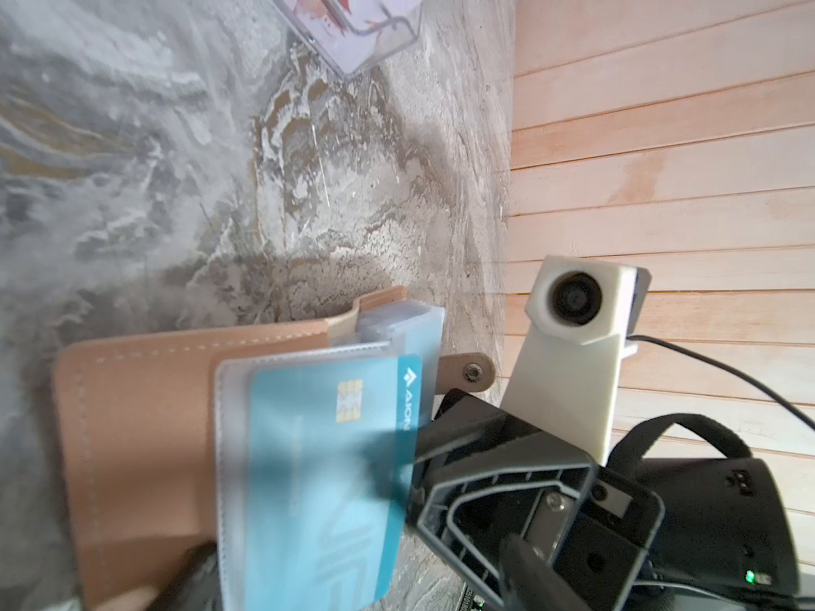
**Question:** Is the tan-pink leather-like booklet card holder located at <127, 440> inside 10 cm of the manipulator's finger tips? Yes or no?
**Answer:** Yes.

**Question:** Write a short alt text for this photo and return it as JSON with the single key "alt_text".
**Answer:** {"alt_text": "Robotic gripper at an open tan card holder with a blue bank card on a marbled surface"}

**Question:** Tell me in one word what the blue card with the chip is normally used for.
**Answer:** Payment

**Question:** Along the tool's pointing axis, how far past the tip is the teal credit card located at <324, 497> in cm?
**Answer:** 1.6 cm.

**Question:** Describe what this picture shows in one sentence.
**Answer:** A black gripper holds onto an open tan card holder with a light blue chip card in a clear sleeve, on a grey marbled surface, with a white-housed camera and pale wooden planks to the right.

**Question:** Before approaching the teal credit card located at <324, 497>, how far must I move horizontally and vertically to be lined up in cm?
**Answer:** Left by 1.0 cm, up by 0.3 cm.

